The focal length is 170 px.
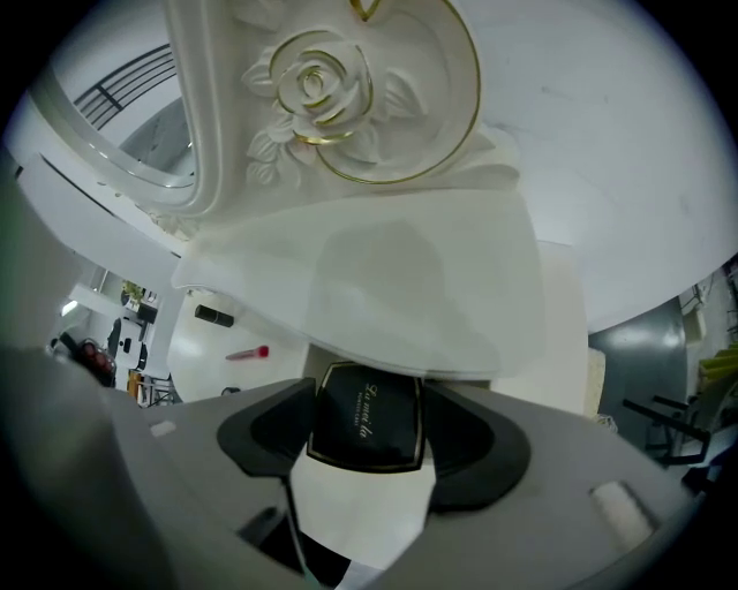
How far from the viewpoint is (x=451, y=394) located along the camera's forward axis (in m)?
0.076

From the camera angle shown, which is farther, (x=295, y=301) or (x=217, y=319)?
(x=217, y=319)

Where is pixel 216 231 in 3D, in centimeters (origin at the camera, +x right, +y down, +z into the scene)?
(-28.2, -11.7, 25.0)

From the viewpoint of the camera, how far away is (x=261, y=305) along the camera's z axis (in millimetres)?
163

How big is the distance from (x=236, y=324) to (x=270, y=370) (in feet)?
0.450

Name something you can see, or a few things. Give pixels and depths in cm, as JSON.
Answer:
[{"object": "pink-tipped stick", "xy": [245, 355], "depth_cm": 25.3}, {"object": "tube", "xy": [212, 316], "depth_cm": 25.9}]

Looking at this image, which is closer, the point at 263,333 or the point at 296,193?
the point at 296,193

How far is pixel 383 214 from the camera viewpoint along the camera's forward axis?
14.7 centimetres

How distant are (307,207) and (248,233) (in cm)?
12.1

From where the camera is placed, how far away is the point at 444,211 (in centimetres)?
12.6

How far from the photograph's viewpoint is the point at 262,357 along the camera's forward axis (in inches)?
9.43

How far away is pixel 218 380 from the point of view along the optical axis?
260mm

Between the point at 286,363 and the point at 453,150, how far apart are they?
0.287 metres

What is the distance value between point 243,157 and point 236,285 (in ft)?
0.488

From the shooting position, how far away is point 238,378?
0.798 feet

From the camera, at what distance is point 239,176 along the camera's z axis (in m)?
0.138

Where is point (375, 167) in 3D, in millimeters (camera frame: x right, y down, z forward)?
(5, -94, 113)

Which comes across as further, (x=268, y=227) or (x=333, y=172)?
(x=268, y=227)
